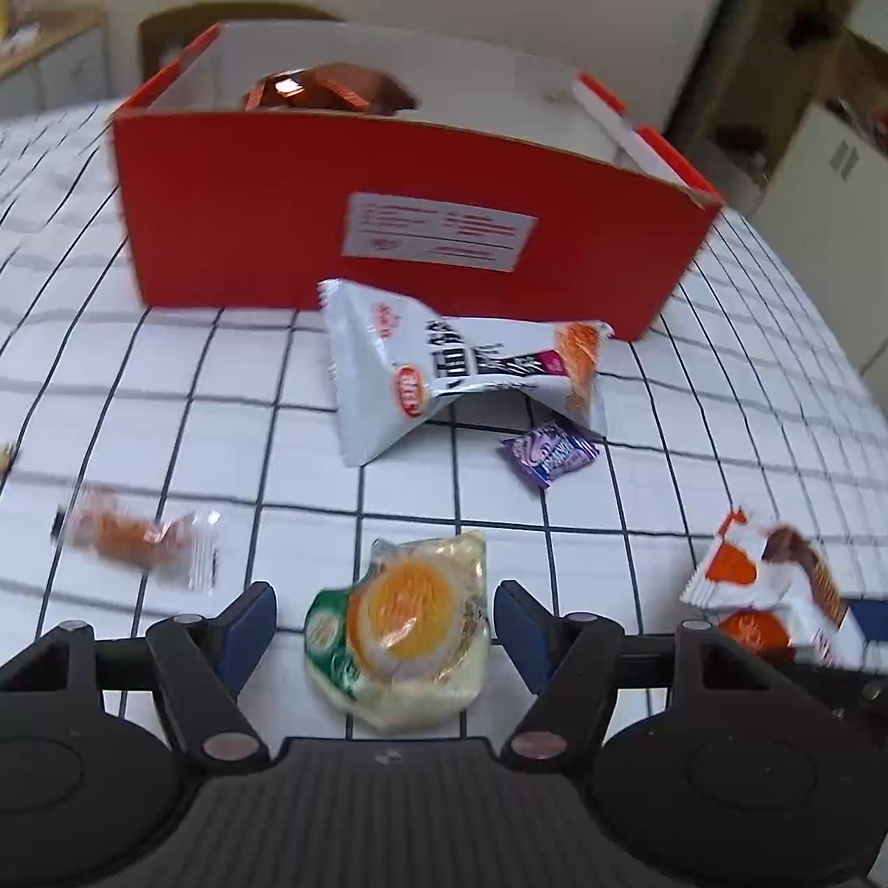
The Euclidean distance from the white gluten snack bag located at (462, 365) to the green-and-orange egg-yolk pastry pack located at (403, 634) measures 10.3 centimetres.
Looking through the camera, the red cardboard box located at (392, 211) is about 20.0 centimetres away.
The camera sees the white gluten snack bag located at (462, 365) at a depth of 19.2 centimetres.
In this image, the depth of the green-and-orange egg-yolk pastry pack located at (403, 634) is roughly 13.4 centimetres.
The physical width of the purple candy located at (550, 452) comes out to 2.4 centimetres.
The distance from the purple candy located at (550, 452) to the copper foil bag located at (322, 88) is 19.9 centimetres.
